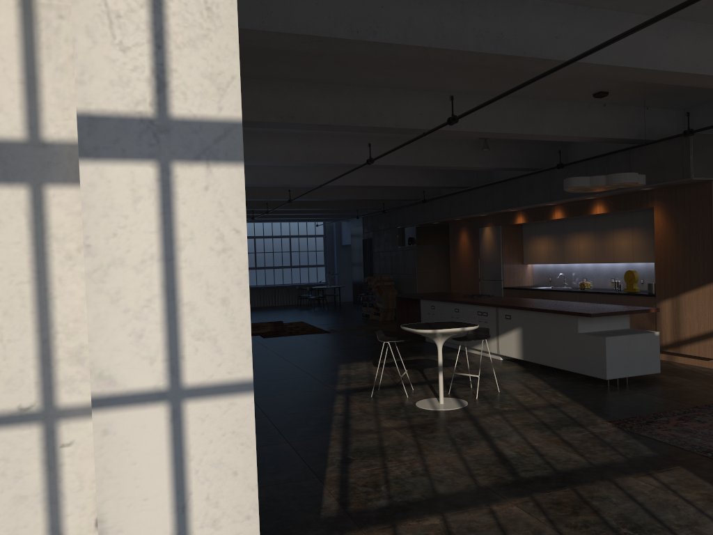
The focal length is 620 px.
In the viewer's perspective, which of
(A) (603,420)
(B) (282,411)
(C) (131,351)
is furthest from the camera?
(B) (282,411)

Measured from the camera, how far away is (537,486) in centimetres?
464

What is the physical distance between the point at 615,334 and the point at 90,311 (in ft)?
25.1

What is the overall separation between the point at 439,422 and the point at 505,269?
26.1 feet

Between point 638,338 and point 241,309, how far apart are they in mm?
7454

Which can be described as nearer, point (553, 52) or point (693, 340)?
point (553, 52)

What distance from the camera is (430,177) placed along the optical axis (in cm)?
1463

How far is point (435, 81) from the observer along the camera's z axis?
7.77m

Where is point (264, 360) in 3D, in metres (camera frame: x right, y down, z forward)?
(-2.15, 1.45, 11.27)

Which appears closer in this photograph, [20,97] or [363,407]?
[20,97]

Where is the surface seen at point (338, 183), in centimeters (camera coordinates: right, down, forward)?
(-100, -218, 1381)

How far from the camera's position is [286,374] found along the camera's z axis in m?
9.76

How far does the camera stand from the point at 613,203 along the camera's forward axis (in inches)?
418

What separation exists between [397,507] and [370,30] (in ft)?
11.8

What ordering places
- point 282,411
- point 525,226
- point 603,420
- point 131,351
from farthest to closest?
point 525,226, point 282,411, point 603,420, point 131,351

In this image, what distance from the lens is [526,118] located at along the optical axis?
8.76m

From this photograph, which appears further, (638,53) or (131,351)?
(638,53)

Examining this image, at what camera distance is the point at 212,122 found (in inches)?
64.5

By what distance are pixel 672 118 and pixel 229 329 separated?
32.4 ft

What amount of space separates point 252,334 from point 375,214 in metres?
6.51

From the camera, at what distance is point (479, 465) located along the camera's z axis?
5148 mm

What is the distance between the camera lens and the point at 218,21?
1.64 meters

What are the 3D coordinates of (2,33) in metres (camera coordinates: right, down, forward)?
(-0.97, -0.63, 1.58)
